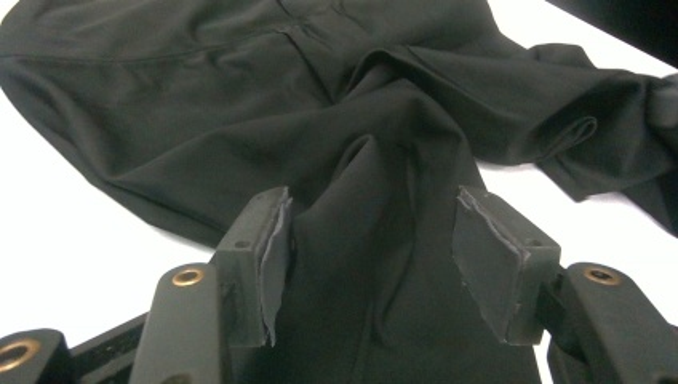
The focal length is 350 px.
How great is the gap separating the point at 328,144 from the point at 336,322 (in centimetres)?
8.7

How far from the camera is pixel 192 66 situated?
0.741 ft

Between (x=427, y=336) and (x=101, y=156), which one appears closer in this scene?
(x=427, y=336)

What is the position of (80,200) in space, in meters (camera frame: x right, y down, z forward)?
(-0.119, 0.004, 0.160)

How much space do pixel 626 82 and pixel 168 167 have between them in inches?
10.60

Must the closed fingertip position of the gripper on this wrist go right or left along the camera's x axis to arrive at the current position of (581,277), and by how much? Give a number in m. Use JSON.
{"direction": "right", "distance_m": 0.035}

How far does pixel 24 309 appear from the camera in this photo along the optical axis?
0.429 ft

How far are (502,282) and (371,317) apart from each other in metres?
0.081

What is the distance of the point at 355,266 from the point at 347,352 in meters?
0.038

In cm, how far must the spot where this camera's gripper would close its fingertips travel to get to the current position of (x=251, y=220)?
4.2

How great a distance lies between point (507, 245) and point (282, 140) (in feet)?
0.410

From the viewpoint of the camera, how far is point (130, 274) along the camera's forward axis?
14.5 cm

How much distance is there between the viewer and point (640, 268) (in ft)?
0.648

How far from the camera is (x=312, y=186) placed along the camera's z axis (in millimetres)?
179

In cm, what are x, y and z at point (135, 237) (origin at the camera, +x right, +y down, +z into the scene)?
(-9.1, 2.1, 15.4)

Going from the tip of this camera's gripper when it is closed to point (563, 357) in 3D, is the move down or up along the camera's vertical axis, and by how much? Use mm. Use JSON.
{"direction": "down", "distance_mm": 24}

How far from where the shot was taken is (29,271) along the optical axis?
13.9cm

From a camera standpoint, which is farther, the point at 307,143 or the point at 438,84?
the point at 438,84

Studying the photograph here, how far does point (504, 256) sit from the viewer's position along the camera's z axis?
7.4 centimetres

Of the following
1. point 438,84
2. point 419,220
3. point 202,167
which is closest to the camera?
point 202,167

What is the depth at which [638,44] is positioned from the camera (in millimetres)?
370

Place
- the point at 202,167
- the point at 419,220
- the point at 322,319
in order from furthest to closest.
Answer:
the point at 419,220 > the point at 202,167 > the point at 322,319

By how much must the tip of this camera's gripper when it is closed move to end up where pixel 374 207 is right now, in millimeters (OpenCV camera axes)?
(8, 1, 56)

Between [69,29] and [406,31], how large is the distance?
0.232 m

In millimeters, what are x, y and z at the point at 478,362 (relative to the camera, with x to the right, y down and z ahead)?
(57, 69, 140)

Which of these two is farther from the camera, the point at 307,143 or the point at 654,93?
the point at 654,93

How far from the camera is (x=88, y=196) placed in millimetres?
162
